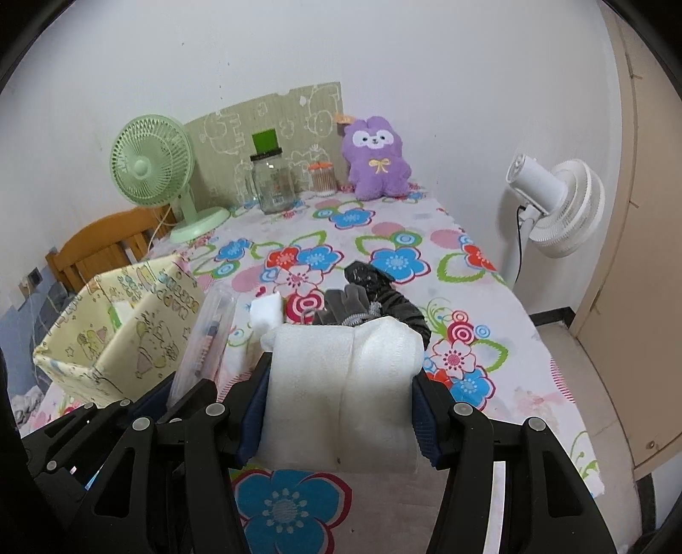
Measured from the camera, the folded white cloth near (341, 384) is 0.097 m away.
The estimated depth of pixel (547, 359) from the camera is 0.177 m.
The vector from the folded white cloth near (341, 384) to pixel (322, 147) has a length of 0.639 m.
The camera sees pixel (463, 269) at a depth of 0.297 m.
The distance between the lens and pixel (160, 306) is 0.189 m.
